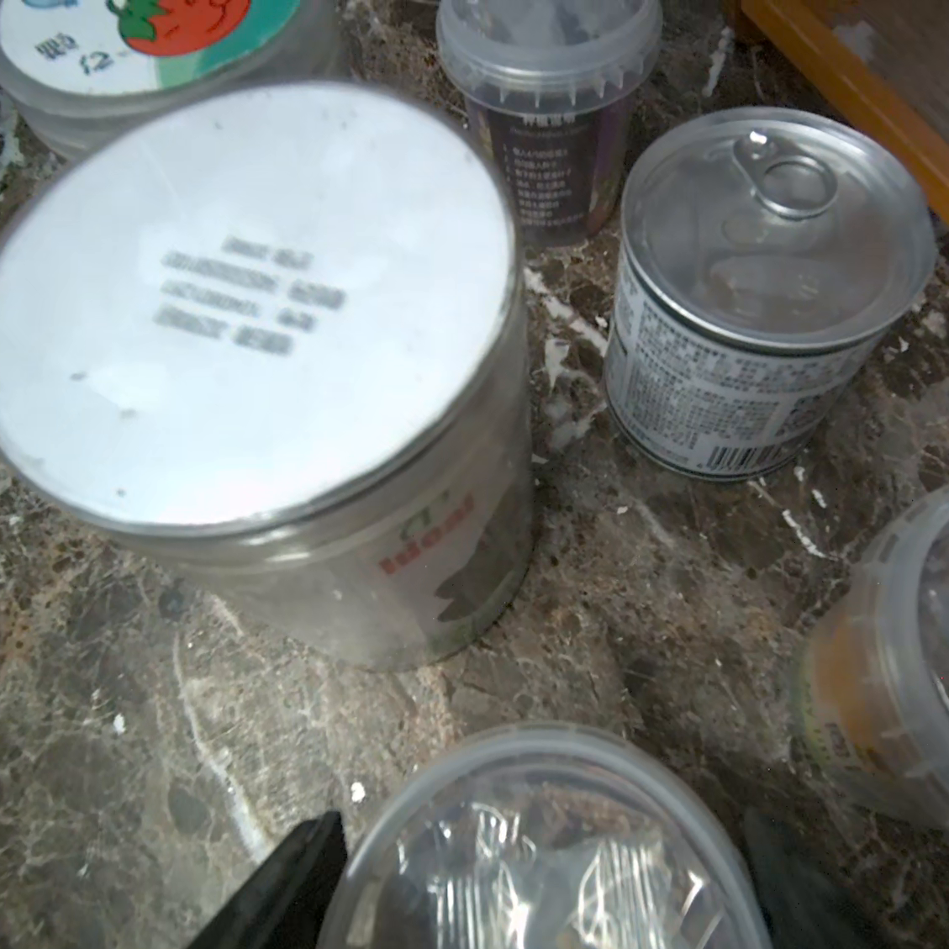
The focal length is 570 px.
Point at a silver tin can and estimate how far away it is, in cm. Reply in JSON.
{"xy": [248, 345], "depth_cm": 8.2}
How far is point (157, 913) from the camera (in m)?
0.140
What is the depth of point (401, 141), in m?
0.097
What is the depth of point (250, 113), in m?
0.101
